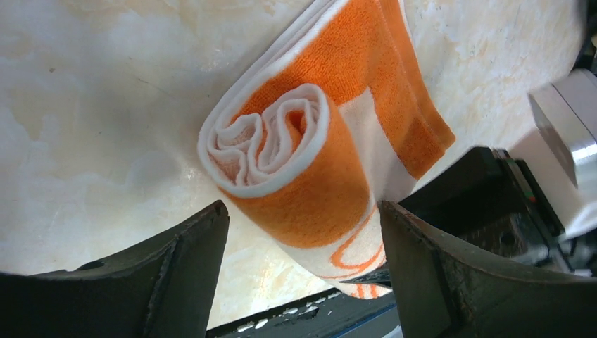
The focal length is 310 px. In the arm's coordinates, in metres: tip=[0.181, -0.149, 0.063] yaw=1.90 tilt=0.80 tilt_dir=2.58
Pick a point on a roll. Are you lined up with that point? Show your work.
Roll: at (296, 162)
Going straight down, the gripper lands at: (303, 208)
Offset right in the picture ~ -0.009 m
Offset up in the picture ~ 0.029 m
Picture right, in the arm's axes = (cos(yaw), sin(yaw)) = (cos(1.90), sin(1.90)) = (-0.323, 0.946)
Picture up, in the arm's axes = (-sin(yaw), cos(yaw)) = (-0.946, -0.323)
Move = offset right * picture right + offset up * picture up = -0.009 * (-0.323, 0.946) + 0.029 * (-0.946, -0.323) = (-0.025, -0.018) m
Target = tip + move = (0.181, -0.149) + (-0.025, -0.018) = (0.156, -0.167) m
Distance to move = sqrt((-0.025)**2 + (-0.018)**2) = 0.031 m
Lined up (within 0.02 m)? 0.031 >= 0.02, so no
